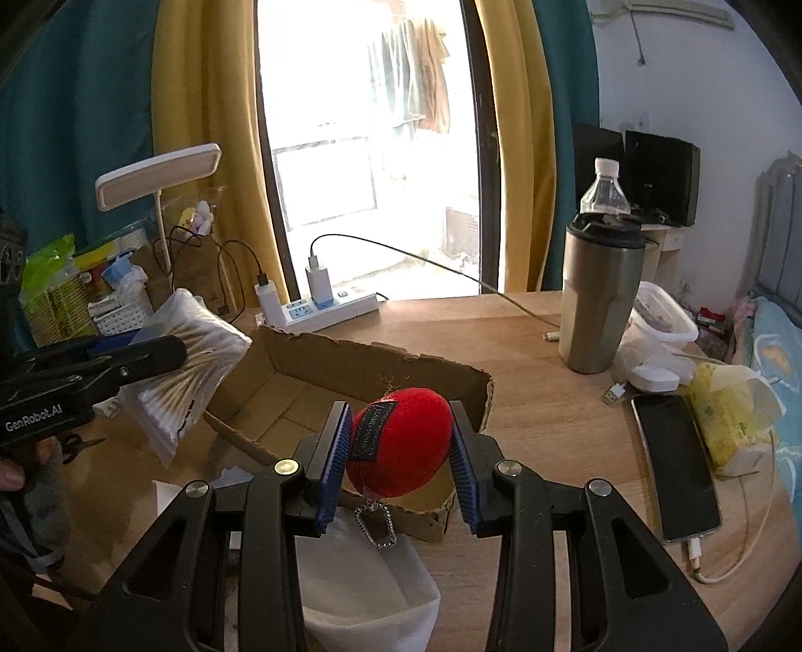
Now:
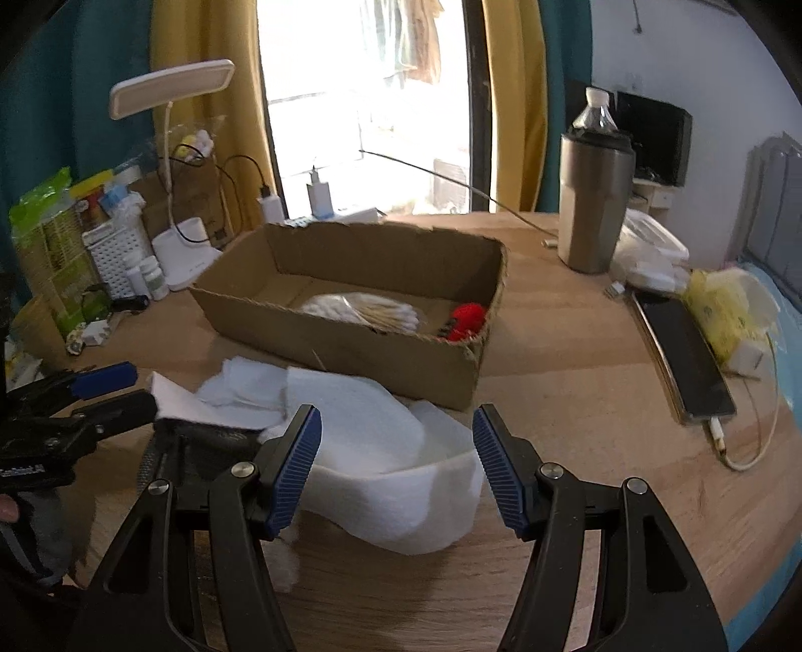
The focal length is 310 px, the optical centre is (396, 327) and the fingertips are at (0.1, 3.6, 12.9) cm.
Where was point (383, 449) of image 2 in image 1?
[357, 597]
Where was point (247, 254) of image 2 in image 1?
[242, 357]
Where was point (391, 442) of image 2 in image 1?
[364, 592]
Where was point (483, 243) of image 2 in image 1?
[470, 373]
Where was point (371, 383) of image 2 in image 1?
[351, 521]
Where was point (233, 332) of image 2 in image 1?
[232, 439]
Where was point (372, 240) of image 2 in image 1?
[361, 359]
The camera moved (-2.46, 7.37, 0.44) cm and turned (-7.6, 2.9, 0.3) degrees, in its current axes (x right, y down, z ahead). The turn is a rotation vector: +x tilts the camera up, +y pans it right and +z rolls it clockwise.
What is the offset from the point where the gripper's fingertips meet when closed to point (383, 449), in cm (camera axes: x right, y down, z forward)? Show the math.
Same point in image 1: (357, 597)
Lens distortion: too large to triangulate
Depth by eye ≈ 14.3 cm
Right of the camera ≈ -0.6 cm
Down from the camera ≈ 5.9 cm
Offset = (right, down, depth) − fingertips = (-0.6, 5.9, 14.3) − (0.1, 3.6, 12.9) = (-0.7, 2.3, 1.4) cm
Would closing now pinch that exact spot? no
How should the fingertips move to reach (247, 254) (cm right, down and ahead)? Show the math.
Same point in image 1: (242, 357)
Lens distortion: too large to triangulate
Depth by eye ≈ 30.5 cm
Right of the camera ≈ -16.3 cm
Down from the camera ≈ -8.1 cm
Offset = (right, down, depth) − fingertips = (-16.3, -8.1, 30.5) − (0.1, 3.6, 12.9) = (-16.4, -11.7, 17.6) cm
Would closing now pinch that exact spot? no
